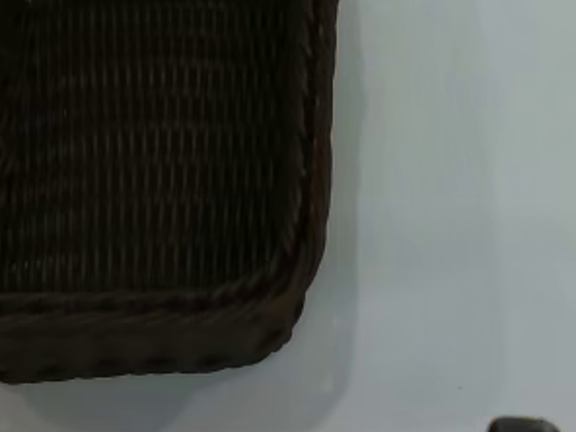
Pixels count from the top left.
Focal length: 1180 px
Question: I'd like the distance from the camera to the point at (489,61).
(a) 58 centimeters
(b) 109 centimeters
Answer: (a) 58 centimeters

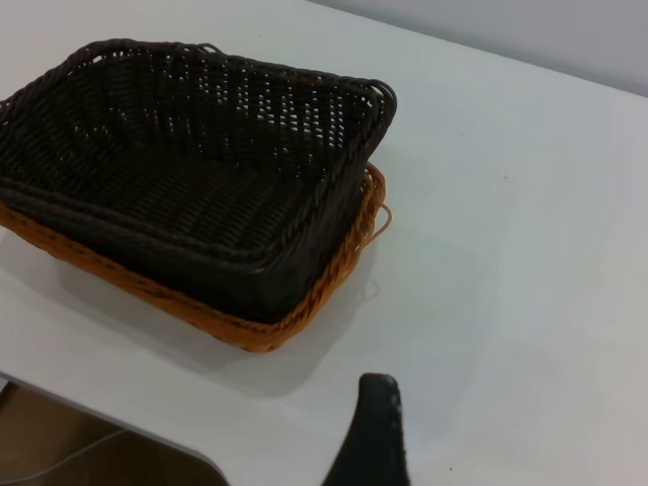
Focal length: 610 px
Question: I'd like the distance from the camera to the point at (330,53).
(a) 24 centimeters
(b) 41 centimeters
(c) 70 centimeters
(d) 121 centimeters
Answer: (c) 70 centimeters

